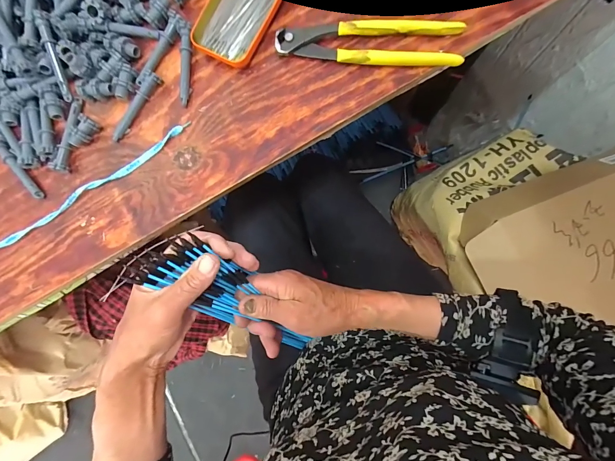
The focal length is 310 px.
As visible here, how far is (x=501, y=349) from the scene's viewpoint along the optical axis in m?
0.293

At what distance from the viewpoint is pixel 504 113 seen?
38.95 inches

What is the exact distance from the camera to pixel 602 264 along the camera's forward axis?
547 millimetres

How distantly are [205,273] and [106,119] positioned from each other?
277 mm

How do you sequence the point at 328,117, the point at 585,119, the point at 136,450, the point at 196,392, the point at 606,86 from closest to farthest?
the point at 136,450 < the point at 328,117 < the point at 606,86 < the point at 585,119 < the point at 196,392

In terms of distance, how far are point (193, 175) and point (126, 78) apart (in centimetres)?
14.7

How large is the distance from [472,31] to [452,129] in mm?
775

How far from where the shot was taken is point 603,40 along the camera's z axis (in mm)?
623

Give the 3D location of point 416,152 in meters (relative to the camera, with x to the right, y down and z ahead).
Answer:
(0.385, -0.275, 1.093)

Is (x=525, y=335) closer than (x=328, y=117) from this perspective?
Yes

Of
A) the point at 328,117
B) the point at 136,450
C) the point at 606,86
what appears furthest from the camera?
the point at 606,86

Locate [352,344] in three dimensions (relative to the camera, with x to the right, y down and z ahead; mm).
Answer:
(60, 152, 412)

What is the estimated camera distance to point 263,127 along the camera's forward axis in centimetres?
36.5

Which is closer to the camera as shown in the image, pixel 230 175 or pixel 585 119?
pixel 230 175

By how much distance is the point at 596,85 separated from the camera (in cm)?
68.6

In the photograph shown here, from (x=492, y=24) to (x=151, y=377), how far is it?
1.658ft

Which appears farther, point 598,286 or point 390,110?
point 390,110

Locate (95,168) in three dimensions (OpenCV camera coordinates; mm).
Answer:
(-266, -77, 389)

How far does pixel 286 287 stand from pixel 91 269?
24.9cm

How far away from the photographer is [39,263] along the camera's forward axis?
38.8 centimetres

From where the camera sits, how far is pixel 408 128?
107.3 centimetres

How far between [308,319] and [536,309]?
0.220 metres

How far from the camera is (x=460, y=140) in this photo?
41.10 inches
